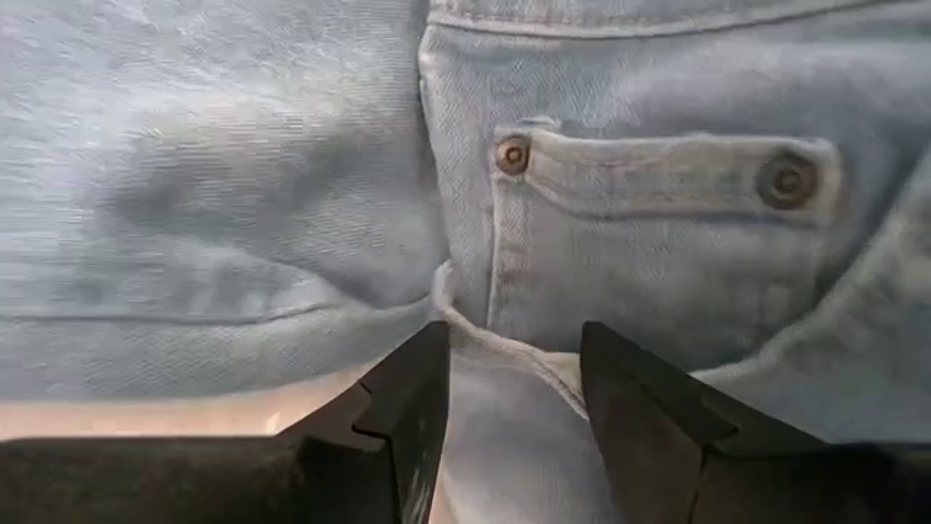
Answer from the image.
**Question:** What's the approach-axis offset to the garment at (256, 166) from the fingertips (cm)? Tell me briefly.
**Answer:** The garment at (256, 166) is 1.3cm ahead.

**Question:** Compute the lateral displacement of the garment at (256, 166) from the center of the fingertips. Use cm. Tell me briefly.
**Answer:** For the garment at (256, 166): 5.9cm left.

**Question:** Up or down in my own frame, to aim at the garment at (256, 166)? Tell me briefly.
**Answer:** Up, in the camera frame.

